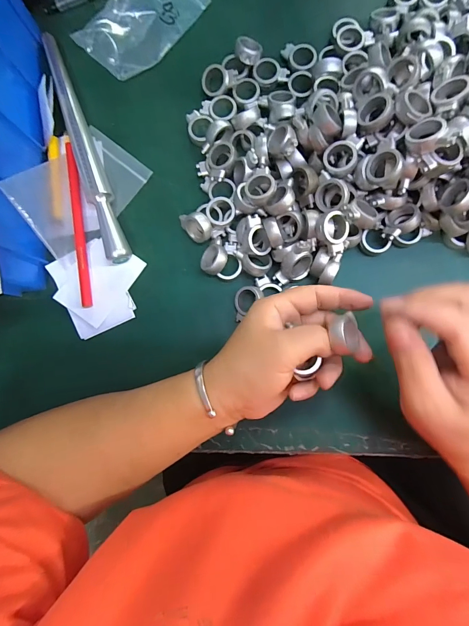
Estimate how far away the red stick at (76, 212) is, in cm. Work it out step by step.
Opposite edges: (69, 140), (87, 308)
Physical size ≈ 15.6 cm
Size in the image = √((87 - 69)² + (308 - 140)²) = 169 px
Focal length ≈ 320 px
Distance from the camera = focal length · physical size / size in the image = 320 · 15.6 / 169 = 29.5 cm
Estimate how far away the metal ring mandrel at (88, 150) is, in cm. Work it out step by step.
Opposite edges: (44, 33), (121, 263)
Physical size ≈ 22.6 cm
Size in the image = √((121 - 44)² + (263 - 33)²) = 243 px
Distance from the camera = focal length · physical size / size in the image = 320 · 22.6 / 243 = 29.8 cm
